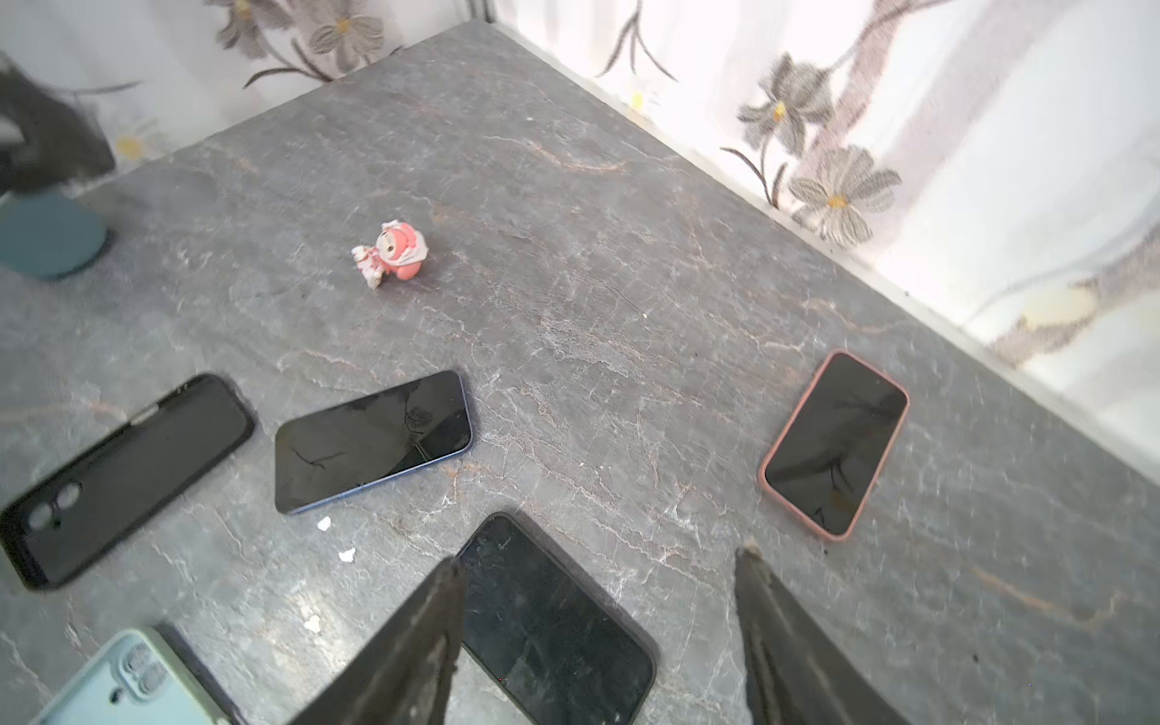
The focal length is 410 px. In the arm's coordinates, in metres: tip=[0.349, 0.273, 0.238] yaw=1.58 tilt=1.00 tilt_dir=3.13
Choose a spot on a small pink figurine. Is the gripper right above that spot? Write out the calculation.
Small pink figurine: pixel (396, 251)
Where the gripper would land: (580, 597)
Offset right in the image ≈ -0.172 m
Offset up in the image ≈ 0.257 m
Image right, in the arm's axes = (cos(yaw), sin(yaw)) = (cos(1.58), sin(1.58)) = (-0.009, 1.000)
Image up, in the arm's axes = (-sin(yaw), cos(yaw)) = (-1.000, -0.009)
Move = offset right × image right + offset up × image up = -0.172 × (-0.009, 1.000) + 0.257 × (-1.000, -0.009) = (-0.255, -0.174) m
New position = tip + move = (0.349, 0.273) + (-0.255, -0.174) = (0.094, 0.099) m
Distance to move = √((-0.255)² + (-0.174)²) = 0.309 m
Lined up (within 0.02 m)? 0.309 ≥ 0.02, so no
